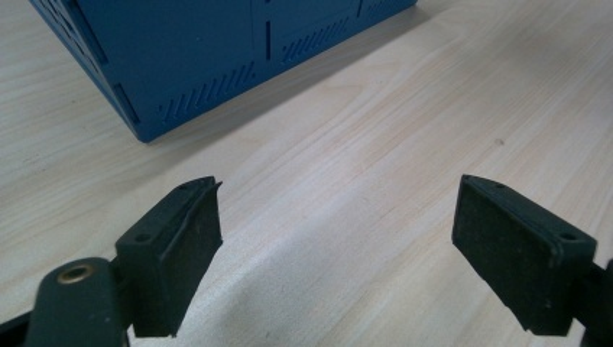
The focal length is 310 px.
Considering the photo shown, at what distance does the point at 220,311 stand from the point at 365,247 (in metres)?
0.070

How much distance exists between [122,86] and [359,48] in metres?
0.164

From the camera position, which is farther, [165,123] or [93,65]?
[165,123]

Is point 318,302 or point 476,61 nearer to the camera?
point 318,302

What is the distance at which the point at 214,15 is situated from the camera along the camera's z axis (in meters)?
0.144

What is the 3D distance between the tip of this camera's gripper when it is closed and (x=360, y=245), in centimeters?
4.8

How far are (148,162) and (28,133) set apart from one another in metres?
0.066

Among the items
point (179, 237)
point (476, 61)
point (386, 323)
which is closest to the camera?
point (179, 237)

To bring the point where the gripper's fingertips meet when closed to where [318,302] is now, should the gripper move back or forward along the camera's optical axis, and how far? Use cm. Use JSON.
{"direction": "forward", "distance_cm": 2.0}

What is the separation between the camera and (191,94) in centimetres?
16.6

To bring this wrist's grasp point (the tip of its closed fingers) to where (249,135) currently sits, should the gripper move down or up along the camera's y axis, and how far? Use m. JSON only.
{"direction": "up", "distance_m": 0.028}

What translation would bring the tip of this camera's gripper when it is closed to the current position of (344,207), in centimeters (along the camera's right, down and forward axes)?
(0.9, 1.1, 4.6)

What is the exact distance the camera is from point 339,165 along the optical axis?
0.566ft

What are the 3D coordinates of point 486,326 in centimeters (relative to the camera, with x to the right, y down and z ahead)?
(7.8, 6.6, 13.4)

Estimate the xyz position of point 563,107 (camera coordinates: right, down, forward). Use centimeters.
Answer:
(18.3, -4.6, 22.0)

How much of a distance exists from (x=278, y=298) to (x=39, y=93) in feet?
0.585

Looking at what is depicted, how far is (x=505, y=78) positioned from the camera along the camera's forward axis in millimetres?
231

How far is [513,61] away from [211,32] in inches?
9.08

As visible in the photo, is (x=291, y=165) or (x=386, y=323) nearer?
(x=386, y=323)

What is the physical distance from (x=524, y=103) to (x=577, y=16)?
16.2 cm

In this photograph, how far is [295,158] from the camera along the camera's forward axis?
0.566ft

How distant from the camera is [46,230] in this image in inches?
5.42

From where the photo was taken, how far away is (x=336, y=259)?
0.472 feet

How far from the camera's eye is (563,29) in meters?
0.278

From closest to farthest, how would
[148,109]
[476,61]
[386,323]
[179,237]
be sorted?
[179,237], [386,323], [148,109], [476,61]

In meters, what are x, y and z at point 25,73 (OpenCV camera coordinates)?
(-0.167, -0.060, 0.186)

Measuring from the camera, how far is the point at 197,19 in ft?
0.456
